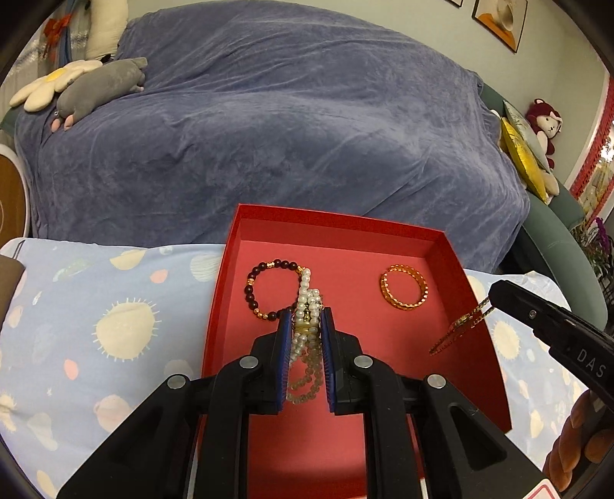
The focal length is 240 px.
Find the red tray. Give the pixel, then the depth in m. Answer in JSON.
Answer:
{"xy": [218, 307], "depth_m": 0.160}

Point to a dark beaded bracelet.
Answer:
(272, 289)

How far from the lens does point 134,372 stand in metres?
0.137

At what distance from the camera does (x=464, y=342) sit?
0.651 ft

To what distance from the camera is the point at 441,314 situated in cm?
23.5

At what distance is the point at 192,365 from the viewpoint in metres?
0.157

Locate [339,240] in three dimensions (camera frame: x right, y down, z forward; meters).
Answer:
(0.034, -0.020, 0.258)

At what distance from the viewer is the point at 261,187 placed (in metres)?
0.594

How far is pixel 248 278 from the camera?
0.218m

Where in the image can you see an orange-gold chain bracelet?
(403, 287)

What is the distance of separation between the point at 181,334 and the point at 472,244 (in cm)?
95.2

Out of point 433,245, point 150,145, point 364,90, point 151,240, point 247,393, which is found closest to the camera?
point 247,393

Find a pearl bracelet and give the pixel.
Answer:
(307, 303)

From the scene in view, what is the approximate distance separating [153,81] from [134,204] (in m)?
0.635

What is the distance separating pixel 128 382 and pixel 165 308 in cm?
7.7

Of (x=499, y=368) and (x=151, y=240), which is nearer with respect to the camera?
(x=499, y=368)

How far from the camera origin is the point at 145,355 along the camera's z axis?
0.490 ft

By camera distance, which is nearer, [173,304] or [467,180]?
[173,304]

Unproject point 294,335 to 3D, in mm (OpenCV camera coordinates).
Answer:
(-8, 40, 120)

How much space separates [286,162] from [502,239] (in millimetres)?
942

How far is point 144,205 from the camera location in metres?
0.581
